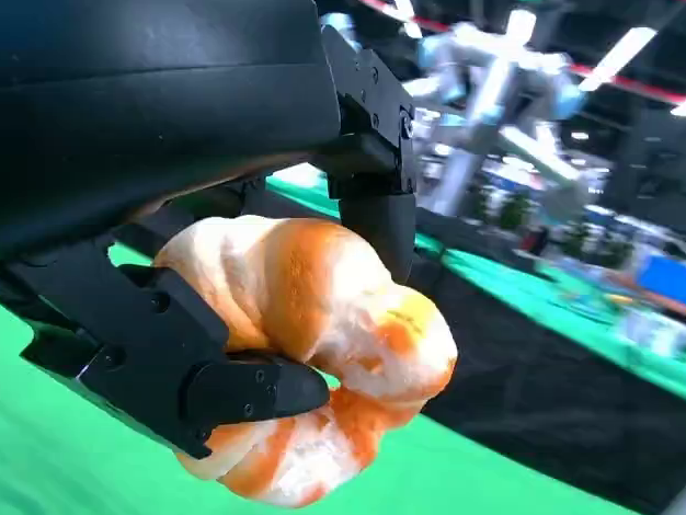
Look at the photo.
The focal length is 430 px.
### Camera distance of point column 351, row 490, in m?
About 0.323 metres.

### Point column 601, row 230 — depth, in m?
About 2.457 metres.

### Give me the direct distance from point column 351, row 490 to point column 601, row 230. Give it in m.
About 2.620 metres.

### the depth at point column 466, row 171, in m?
About 1.728 metres.

